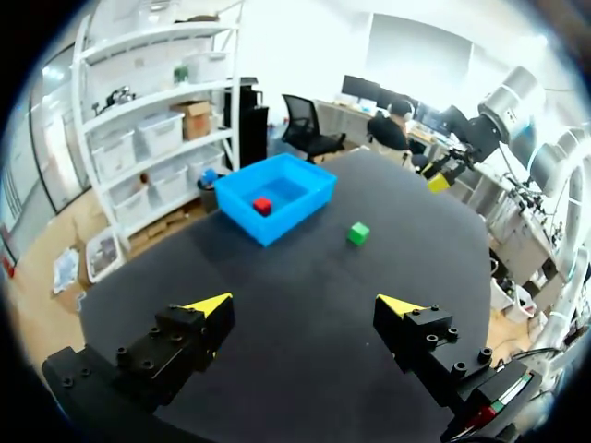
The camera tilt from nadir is 48°.
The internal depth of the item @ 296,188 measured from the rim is 6.8 cm.
